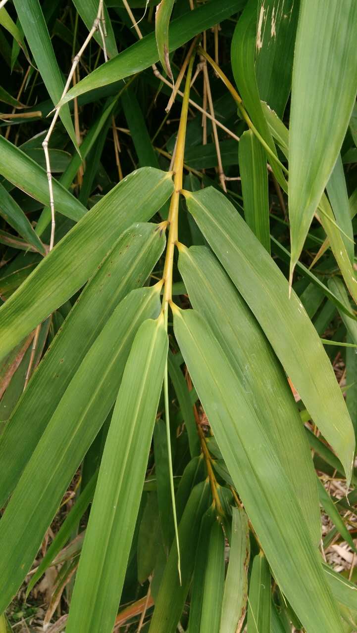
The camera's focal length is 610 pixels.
Question: Is pixel column 78, row 330 at less than 0.8 meters from the camera? (Y/N)
Answer: Y

Question: Is the green leaf at pixel column 250, row 372 at less than 0.1 meters from the camera? (Y/N)
Answer: N

Question: Is pixel column 149, row 390 at less than 0.1 meters from the camera? (Y/N)
Answer: N

Question: Is pixel column 224, row 277 at less than 0.27 meters from the camera? (Y/N)
Answer: N

Question: Is pixel column 33, row 303 at less than 0.49 meters from the camera? (Y/N)
Answer: Y

